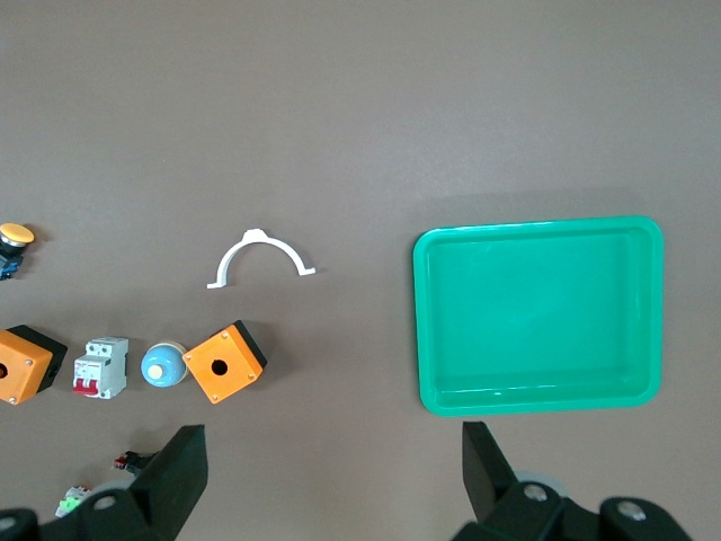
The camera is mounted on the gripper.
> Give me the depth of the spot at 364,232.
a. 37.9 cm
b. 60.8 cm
b
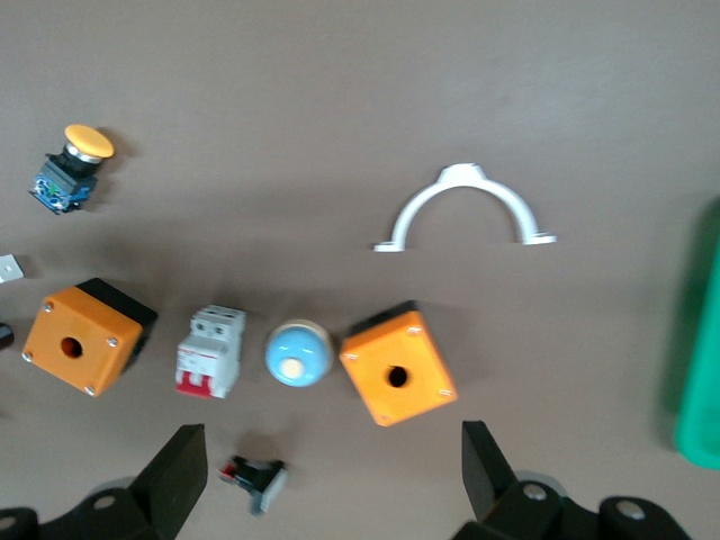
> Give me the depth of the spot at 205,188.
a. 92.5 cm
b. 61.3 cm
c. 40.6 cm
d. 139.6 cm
c
